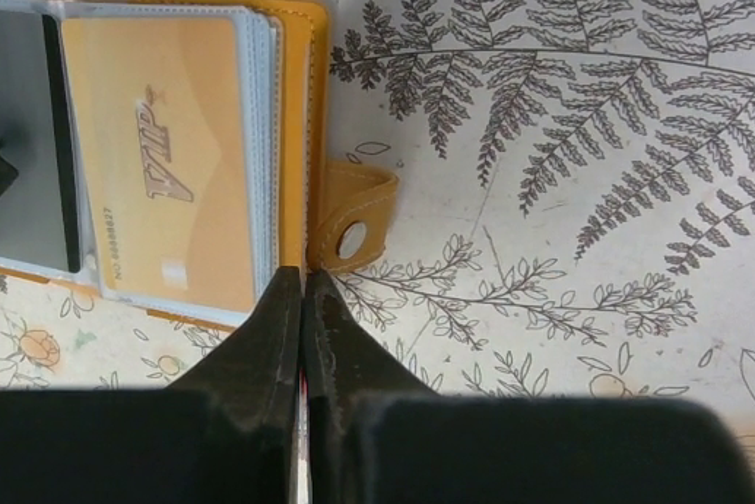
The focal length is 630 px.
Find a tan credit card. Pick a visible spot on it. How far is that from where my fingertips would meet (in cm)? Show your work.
Where the fingertips would meet: pixel (305, 280), depth ≈ 14.9 cm
Tan credit card: pixel (149, 65), depth ≈ 17.0 cm
Forward = object depth - fingertip depth = 17.0 - 14.9 = 2.1 cm
Right of the fingertips ≈ -4.2 cm
Down from the fingertips ≈ -5.5 cm
Total distance = sqrt(forward^2 + right^2 + down^2) = sqrt(2.1^2 + (-4.2)^2 + (-5.5)^2) = 7.2 cm
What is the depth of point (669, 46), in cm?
14.0
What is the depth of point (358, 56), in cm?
16.4
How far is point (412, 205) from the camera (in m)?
0.173
